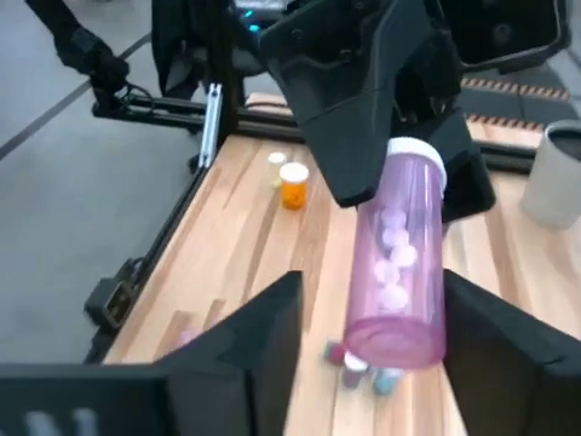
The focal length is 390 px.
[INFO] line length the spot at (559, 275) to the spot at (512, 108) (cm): 225.5
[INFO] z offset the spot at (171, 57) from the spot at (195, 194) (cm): 115.9
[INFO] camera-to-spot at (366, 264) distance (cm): 9.8
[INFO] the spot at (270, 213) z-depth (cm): 65.5
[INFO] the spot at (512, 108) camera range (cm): 240.7
